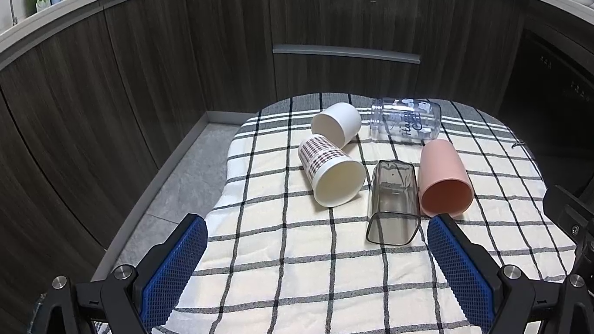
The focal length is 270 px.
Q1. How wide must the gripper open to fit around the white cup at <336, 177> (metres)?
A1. I'd say 0.063 m.

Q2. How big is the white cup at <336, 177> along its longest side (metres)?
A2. Roughly 0.101 m at its longest.

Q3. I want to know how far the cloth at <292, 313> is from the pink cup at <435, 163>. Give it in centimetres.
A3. 25.8 cm or so.

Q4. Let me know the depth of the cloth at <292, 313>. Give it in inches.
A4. 9.4 in.

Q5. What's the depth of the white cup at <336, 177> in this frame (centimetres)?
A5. 33.3 cm or so.

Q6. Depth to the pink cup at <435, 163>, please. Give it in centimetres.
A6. Maybe 33.6 cm.

